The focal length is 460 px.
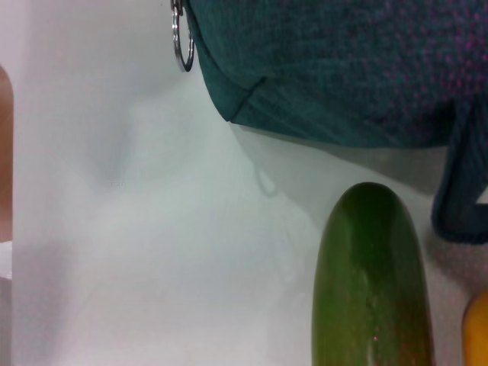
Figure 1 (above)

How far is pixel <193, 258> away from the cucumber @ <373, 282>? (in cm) Approximately 10.1 cm
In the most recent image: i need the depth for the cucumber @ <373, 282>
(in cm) Approximately 18.4 cm
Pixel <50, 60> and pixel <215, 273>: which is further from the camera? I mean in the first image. Pixel <50, 60>
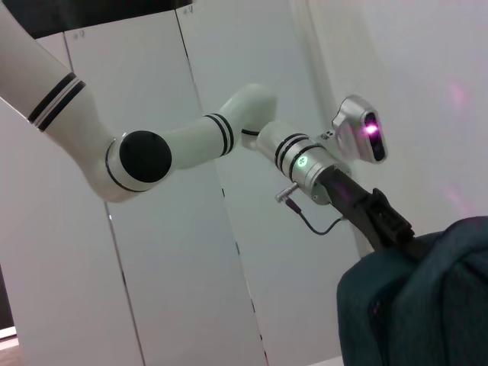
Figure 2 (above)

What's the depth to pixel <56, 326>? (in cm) Approximately 145.1 cm
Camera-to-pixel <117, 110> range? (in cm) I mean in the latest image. Approximately 155.2 cm
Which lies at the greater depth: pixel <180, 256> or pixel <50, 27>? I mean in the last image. Pixel <50, 27>
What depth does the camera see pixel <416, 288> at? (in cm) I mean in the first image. Approximately 18.9 cm
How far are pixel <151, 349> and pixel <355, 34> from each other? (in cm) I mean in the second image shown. Approximately 110.2 cm
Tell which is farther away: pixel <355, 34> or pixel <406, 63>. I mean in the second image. Pixel <355, 34>
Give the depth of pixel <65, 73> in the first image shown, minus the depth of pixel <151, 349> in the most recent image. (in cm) -117.3 cm
